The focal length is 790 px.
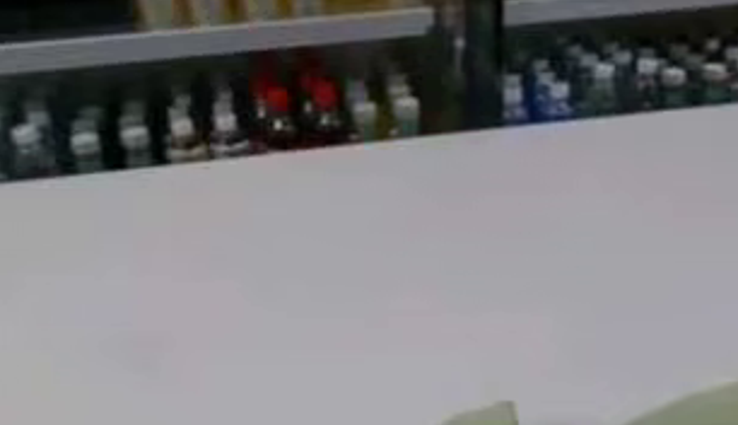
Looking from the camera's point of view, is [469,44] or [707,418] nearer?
[707,418]

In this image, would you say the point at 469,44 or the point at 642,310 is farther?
the point at 469,44

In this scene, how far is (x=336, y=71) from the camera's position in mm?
1500

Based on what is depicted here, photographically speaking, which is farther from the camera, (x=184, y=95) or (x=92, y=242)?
(x=184, y=95)

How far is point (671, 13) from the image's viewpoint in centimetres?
160.3

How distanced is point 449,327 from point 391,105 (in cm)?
102.6

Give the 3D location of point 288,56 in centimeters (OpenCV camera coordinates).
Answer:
(-13.7, -26.9, 144.3)

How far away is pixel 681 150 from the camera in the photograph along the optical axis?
1.787ft

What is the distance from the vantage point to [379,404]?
0.339 meters

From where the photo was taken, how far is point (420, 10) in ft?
4.118

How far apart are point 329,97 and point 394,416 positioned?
1027mm

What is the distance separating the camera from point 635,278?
1.339 ft

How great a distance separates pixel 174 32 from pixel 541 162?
2.685ft

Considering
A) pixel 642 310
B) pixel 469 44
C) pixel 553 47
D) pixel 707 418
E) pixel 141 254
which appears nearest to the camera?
pixel 707 418

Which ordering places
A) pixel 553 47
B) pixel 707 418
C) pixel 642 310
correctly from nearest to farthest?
1. pixel 707 418
2. pixel 642 310
3. pixel 553 47

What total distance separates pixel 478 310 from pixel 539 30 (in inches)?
49.11

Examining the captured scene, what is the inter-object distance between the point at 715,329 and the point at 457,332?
0.125 m

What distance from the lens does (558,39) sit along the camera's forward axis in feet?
5.020

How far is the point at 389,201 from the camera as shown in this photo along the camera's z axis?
1.654ft

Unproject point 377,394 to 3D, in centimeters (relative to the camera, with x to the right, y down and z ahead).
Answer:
(0.4, 8.0, 34.4)

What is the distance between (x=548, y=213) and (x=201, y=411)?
24.2 cm

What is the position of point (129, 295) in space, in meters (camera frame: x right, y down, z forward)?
(-0.125, 0.045, 0.430)

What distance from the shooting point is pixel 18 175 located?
4.185 feet
